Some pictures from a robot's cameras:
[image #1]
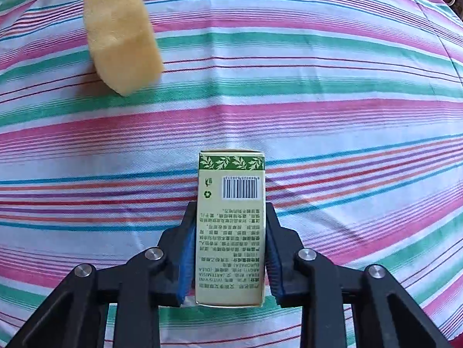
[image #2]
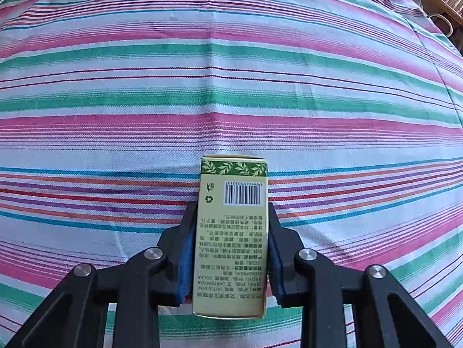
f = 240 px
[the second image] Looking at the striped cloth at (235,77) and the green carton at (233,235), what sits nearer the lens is the green carton.
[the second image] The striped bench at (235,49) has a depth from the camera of 17.5cm.
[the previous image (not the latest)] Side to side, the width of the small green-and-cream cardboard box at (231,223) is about 2.9cm.
